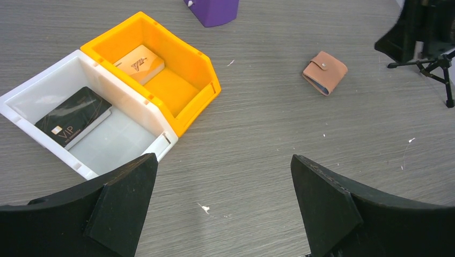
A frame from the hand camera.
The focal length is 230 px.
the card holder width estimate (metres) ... 0.080
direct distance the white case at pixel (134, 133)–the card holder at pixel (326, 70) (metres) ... 0.424
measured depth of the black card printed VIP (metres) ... 0.330
